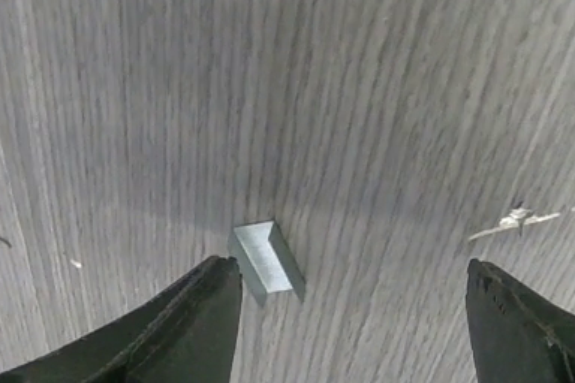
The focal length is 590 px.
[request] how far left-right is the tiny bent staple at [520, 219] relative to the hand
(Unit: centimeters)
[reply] right by 4
